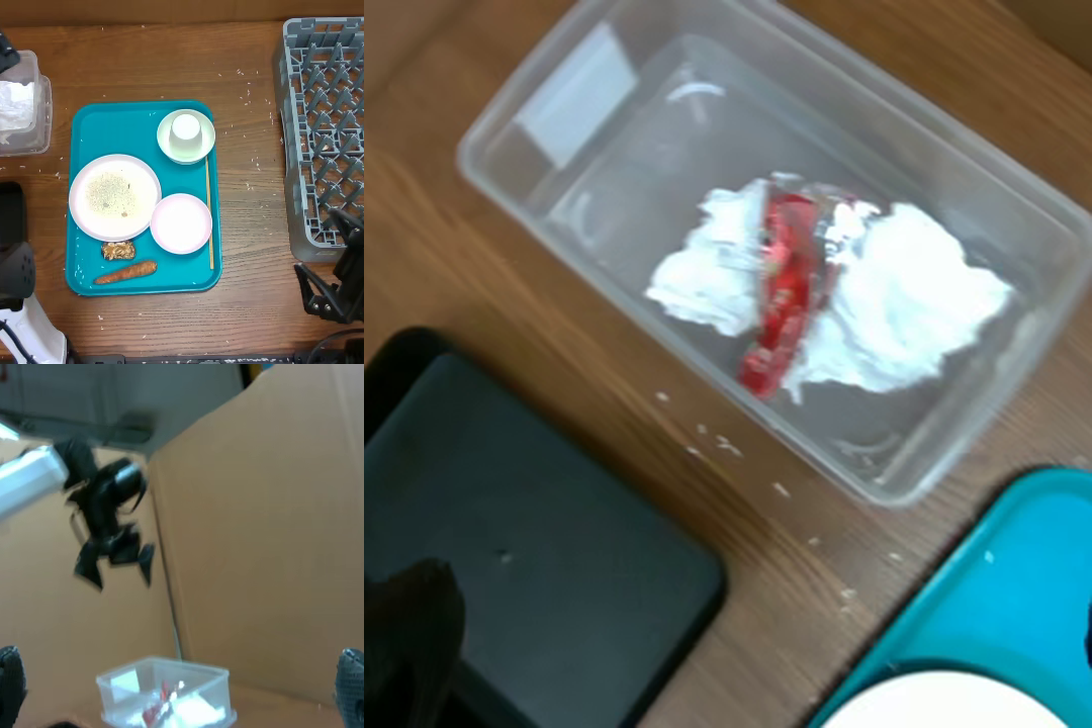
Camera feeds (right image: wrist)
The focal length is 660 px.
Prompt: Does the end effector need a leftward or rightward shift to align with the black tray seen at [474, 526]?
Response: left

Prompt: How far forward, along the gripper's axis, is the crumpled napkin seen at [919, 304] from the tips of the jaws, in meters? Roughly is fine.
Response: 0.32 meters

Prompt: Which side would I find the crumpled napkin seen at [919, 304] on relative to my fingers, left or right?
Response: right

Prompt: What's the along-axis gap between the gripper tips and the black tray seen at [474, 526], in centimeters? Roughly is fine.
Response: 27 centimeters

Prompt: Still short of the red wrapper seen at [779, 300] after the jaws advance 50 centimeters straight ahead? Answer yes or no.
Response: no

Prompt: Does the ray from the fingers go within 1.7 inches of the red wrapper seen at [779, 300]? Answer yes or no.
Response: no

